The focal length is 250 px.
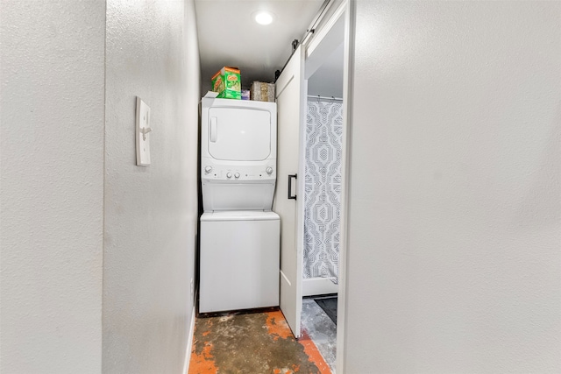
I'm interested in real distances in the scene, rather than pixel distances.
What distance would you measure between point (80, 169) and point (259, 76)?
2565 millimetres

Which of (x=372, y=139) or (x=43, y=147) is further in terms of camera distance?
(x=372, y=139)

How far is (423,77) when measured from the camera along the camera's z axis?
74 centimetres

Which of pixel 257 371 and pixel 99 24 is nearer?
pixel 99 24

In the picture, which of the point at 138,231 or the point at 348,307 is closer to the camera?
the point at 138,231

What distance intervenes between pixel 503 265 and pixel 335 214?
2.10m

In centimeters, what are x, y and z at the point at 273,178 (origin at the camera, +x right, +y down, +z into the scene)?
(-7, -8, 232)

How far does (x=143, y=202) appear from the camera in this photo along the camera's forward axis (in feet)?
1.85

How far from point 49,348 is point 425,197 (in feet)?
2.84

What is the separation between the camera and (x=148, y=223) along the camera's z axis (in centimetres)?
61

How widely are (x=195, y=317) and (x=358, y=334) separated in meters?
1.51

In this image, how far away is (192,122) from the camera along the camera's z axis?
5.66ft

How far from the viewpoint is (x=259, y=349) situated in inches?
66.7

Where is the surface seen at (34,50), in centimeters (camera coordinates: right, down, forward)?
(-33, -18, 33)

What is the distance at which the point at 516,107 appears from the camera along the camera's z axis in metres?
0.51

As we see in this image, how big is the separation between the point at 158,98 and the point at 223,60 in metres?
1.86

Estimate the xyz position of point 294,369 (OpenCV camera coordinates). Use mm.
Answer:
(83, 1112, 1524)

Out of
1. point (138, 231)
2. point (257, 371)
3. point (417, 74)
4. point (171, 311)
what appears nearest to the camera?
point (138, 231)

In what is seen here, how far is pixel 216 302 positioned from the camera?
2092 millimetres

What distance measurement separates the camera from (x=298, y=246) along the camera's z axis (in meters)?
1.79

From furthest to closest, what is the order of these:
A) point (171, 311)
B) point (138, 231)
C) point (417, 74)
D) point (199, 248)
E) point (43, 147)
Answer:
point (199, 248) > point (171, 311) > point (417, 74) > point (138, 231) > point (43, 147)

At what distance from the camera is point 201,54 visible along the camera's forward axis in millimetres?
2203

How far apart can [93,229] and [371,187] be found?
895 mm
